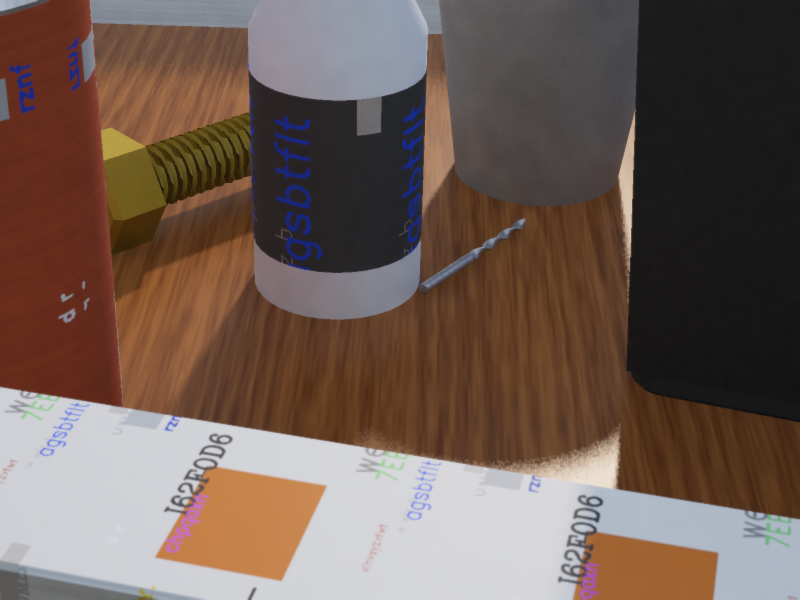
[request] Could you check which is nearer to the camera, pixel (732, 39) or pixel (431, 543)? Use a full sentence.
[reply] Of the two, pixel (732, 39) and pixel (431, 543), the one nearest the camera is pixel (431, 543).
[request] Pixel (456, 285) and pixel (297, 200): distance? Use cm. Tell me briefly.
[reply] distance from pixel (456, 285) to pixel (297, 200) is roughly 6.0 cm
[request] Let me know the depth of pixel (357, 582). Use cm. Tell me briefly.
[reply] The depth at pixel (357, 582) is 20.5 cm.
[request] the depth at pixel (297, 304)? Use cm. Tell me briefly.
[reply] Pixel (297, 304) has a depth from the camera of 43.4 cm.
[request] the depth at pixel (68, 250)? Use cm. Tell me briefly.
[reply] From the lens, pixel (68, 250) is about 33.9 cm away.
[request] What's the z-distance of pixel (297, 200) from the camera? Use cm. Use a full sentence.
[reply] In this image, the depth of pixel (297, 200) is roughly 41.7 cm.
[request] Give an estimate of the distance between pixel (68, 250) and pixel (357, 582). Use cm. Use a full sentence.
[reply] Measured point to point, pixel (68, 250) and pixel (357, 582) are 15.8 cm apart.
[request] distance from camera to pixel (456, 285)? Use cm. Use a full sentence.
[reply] From where the picture was taken, pixel (456, 285) is about 45.2 cm away.
